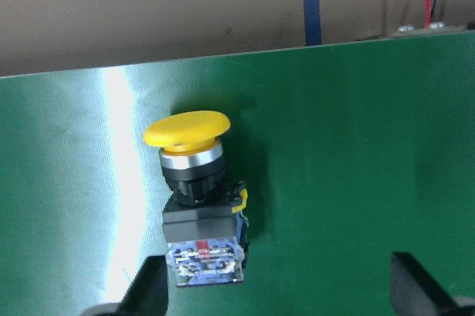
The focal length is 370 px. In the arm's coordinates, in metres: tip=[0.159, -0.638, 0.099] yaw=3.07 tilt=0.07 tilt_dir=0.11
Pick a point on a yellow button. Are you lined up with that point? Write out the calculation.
Yellow button: at (188, 131)
Going straight down, the gripper lands at: (276, 231)
Gap right in the picture ≈ -0.036 m
Gap up in the picture ≈ 0.058 m
Picture right, in the arm's axes = (cos(yaw), sin(yaw)) = (cos(3.07), sin(3.07)) = (-0.997, 0.072)
Picture up, in the arm's axes = (-sin(yaw), cos(yaw)) = (-0.072, -0.997)
Move = gap right × picture right + gap up × picture up = -0.036 × (-0.997, 0.072) + 0.058 × (-0.072, -0.997) = (0.032, -0.060) m
New position = tip + move = (0.159, -0.638) + (0.032, -0.060) = (0.191, -0.698) m
Length of the move = √(0.032² + (-0.060)²) = 0.068 m
Lined up (within 0.02 m)? 0.068 ≥ 0.02, so no
